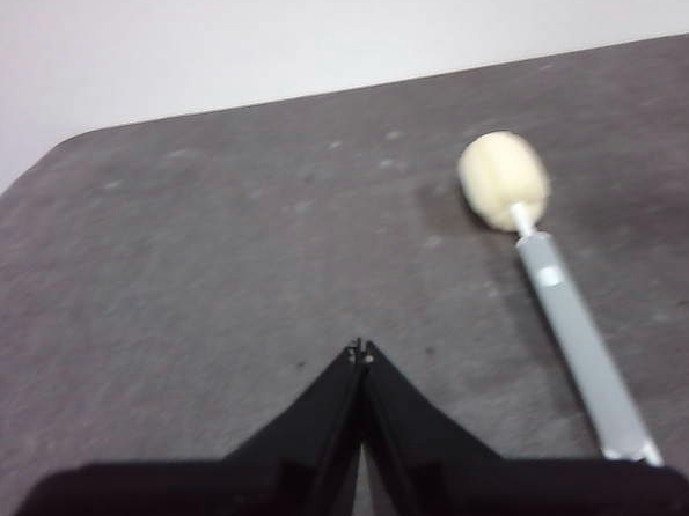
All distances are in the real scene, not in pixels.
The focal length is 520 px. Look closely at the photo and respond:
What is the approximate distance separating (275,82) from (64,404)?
52.3 cm

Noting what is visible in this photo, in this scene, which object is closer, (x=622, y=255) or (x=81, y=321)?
(x=622, y=255)

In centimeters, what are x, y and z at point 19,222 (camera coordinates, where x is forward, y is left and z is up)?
(52.1, 31.4, 3.4)

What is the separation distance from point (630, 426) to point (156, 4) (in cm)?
67.6

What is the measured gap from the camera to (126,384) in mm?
306

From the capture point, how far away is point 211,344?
32.4 cm

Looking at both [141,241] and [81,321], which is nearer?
[81,321]

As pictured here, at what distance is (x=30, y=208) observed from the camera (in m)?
0.544

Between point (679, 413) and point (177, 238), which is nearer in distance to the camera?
point (679, 413)

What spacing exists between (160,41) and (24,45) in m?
0.166

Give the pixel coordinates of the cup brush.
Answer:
[561,294]

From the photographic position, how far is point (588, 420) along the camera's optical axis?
24.0cm

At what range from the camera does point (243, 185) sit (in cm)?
51.3

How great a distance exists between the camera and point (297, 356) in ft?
0.994

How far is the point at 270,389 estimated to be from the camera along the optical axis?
0.286 metres

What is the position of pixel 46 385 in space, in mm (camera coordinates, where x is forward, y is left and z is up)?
(316, 174, -75)

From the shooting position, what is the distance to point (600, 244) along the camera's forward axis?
348mm

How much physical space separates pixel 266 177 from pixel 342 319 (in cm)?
24.1
